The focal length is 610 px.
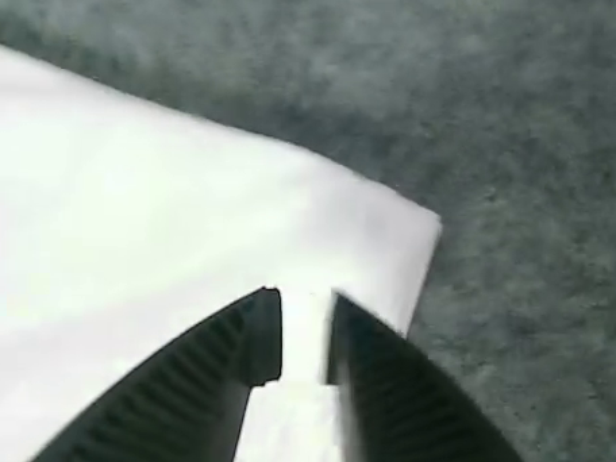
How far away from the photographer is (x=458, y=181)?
18.9 centimetres

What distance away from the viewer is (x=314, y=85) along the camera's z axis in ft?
0.599

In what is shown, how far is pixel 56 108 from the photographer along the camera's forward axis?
0.599 feet

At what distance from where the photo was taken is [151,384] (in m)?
0.101

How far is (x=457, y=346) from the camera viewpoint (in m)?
0.198

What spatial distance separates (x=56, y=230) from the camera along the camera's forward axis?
7.45 inches

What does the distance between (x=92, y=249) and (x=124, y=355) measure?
0.117ft

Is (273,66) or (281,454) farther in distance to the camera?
(281,454)

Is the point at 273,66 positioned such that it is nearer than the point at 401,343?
No

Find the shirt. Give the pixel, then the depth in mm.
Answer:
(81, 222), 189 mm

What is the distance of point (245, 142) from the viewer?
0.608ft

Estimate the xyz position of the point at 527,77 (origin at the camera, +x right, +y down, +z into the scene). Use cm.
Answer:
(6.7, -4.7, 18.3)

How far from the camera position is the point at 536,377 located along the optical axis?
0.200 meters

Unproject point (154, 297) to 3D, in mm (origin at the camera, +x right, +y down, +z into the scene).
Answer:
(-48, 21, 194)

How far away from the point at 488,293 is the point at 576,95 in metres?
0.067

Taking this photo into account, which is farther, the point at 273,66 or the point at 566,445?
the point at 566,445

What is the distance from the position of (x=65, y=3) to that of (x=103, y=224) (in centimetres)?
6.6

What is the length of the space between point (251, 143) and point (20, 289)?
3.34 inches
